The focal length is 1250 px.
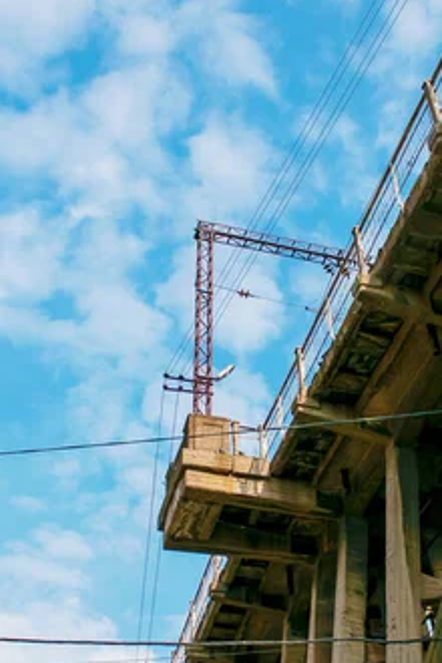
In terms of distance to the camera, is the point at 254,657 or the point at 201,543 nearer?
the point at 201,543

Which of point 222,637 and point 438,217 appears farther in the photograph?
point 222,637

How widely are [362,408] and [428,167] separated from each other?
5185mm

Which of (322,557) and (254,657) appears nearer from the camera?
(322,557)

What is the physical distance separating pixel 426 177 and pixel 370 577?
10.6 m

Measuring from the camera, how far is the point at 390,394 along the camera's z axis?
19.6 m

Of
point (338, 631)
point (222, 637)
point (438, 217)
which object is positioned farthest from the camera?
point (222, 637)

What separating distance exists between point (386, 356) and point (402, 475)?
1.90 m

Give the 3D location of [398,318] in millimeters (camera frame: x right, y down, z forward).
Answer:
(2611, -194, 18293)

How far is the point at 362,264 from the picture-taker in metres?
17.9

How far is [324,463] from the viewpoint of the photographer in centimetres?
2149

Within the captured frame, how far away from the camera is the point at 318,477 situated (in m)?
21.9

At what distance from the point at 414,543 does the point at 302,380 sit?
132 inches

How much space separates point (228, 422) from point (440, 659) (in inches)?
334

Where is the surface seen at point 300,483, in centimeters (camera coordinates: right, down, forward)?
(141, 270, 2210)

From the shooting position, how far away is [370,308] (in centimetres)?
1797

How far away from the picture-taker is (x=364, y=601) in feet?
68.4

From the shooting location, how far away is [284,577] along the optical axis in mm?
25491

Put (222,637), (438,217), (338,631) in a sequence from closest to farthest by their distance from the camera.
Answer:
(438,217) → (338,631) → (222,637)

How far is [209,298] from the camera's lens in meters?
43.5

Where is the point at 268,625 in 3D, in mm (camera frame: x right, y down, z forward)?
(1027, 6462, 27008)

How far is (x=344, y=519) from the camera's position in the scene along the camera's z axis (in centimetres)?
2216

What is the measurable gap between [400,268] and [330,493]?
5.93m
